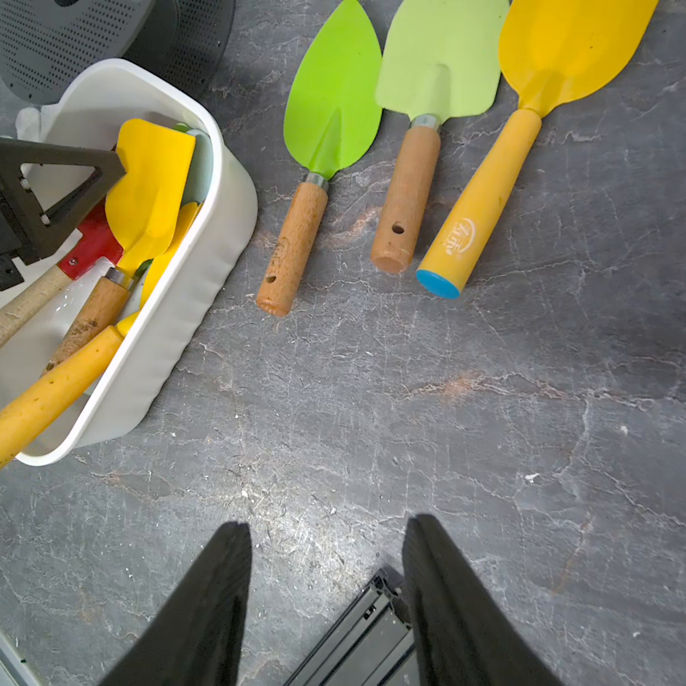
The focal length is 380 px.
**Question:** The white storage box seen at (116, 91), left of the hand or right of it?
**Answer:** Looks like left.

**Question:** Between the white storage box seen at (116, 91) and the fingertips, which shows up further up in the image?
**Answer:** In the image, the white storage box seen at (116, 91) appears further up.

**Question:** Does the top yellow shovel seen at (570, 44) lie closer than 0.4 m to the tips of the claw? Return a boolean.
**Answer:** true

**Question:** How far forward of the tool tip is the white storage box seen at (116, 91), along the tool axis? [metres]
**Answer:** 0.256 m more.

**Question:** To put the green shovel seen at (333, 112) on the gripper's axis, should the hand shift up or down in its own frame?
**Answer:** It's up in the gripper's frame.

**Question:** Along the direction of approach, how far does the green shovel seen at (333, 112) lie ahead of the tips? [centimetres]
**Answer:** 23.5 cm along the approach axis.

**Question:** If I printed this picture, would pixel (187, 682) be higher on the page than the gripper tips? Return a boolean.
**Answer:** False.

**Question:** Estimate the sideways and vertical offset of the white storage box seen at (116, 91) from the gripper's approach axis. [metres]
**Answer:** Move 0.155 m left and 0.109 m up.

